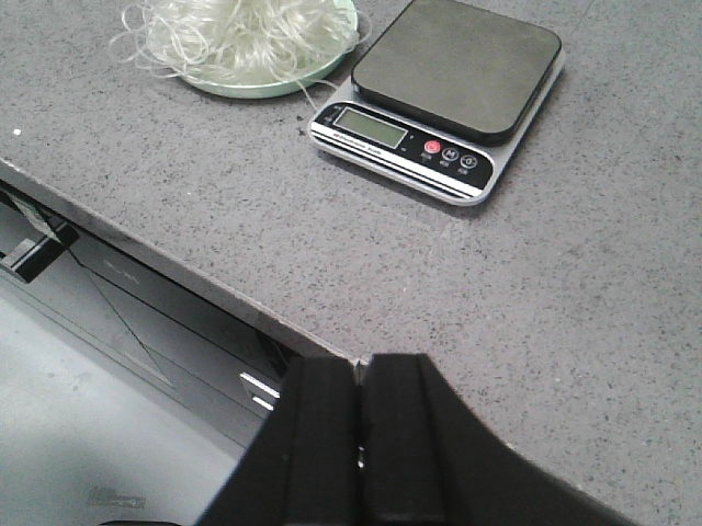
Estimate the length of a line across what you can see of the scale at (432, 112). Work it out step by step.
Real size ~ 14.1 cm
Edges: (368, 51), (521, 138)
Apparent size = sqrt((521 - 368)**2 + (138 - 51)**2) = 176 px
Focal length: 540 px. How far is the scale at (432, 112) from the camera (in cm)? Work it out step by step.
Distance from the camera = focal length * real size / apparent size = 540 * 14.1 / 176 = 43.3 cm
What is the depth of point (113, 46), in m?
0.50
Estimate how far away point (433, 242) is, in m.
0.38
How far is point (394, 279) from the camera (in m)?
0.36
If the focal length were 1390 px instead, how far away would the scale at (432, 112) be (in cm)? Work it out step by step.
Distance from the camera = focal length * real size / apparent size = 1390 * 14.1 / 176 = 111.4 cm
